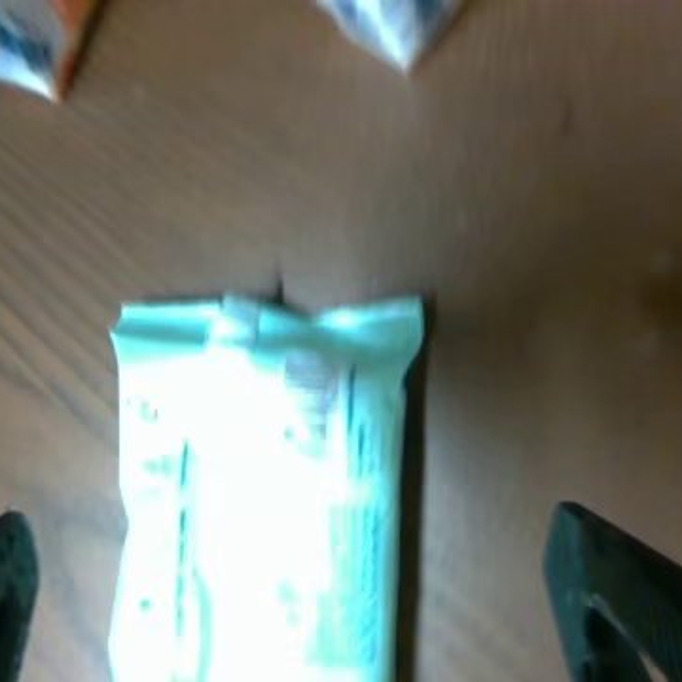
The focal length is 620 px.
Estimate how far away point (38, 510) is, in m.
0.207
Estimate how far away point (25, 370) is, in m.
0.205
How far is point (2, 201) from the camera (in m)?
0.204
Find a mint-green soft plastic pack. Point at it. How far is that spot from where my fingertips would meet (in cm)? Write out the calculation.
Where the fingertips would meet: pixel (279, 564), depth ~ 9.5 cm
Mint-green soft plastic pack: pixel (258, 387), depth ~ 15.4 cm
Ahead = object depth - fingertip depth = 15.4 - 9.5 = 5.9 cm
Right of the fingertips ~ -0.5 cm
Down from the fingertips ~ -2.3 cm
Straight-line distance = sqrt(ahead**2 + right**2 + down**2) = sqrt(5.9**2 + (-0.5)**2 + (-2.3)**2) = 6.4 cm
